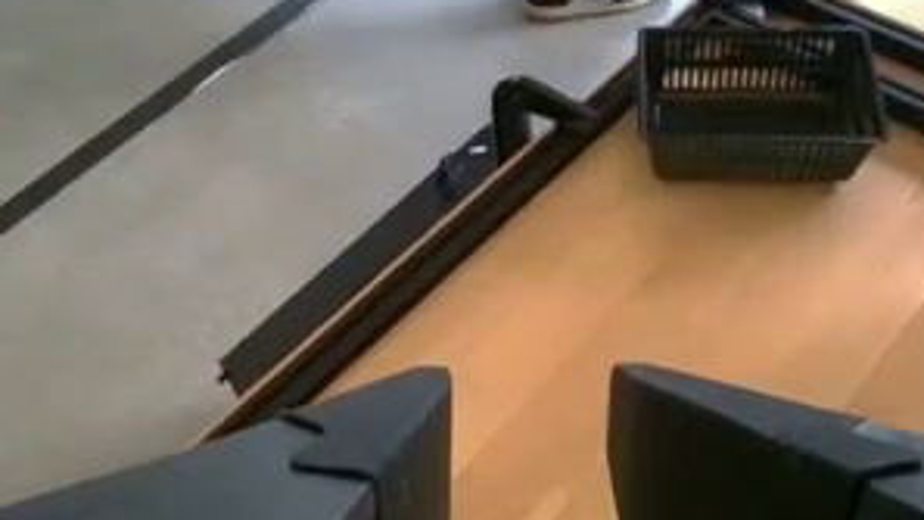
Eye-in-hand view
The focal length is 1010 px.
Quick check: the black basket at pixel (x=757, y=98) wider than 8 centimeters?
yes
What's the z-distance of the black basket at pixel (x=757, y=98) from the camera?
74.5 centimeters
